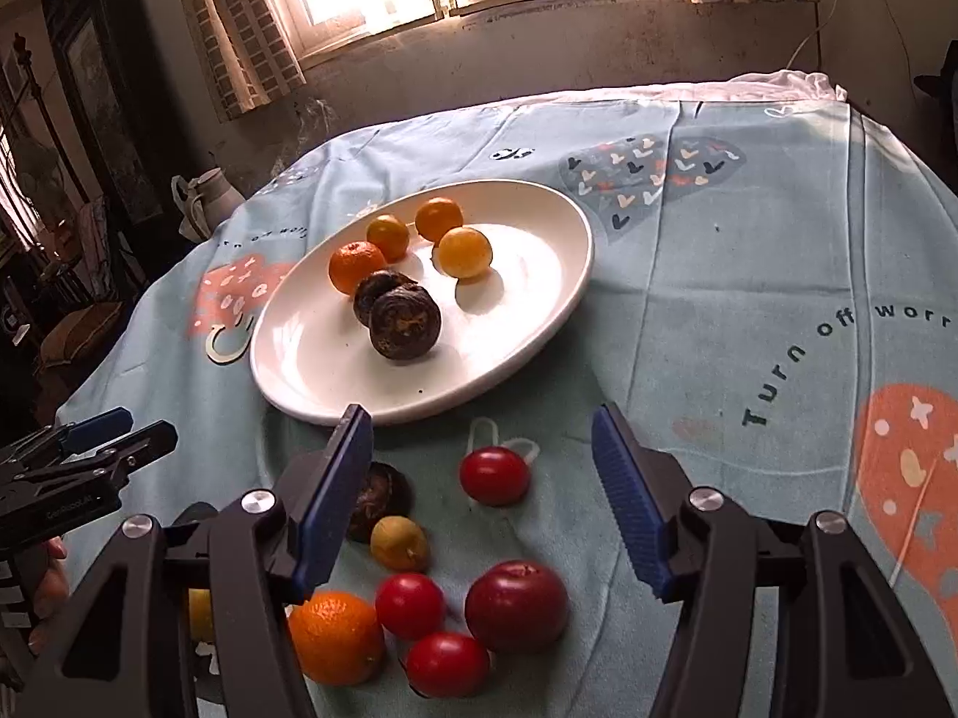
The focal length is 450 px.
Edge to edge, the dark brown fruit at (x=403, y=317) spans 0.05 m.
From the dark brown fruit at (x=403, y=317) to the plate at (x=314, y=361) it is 0.09 m.
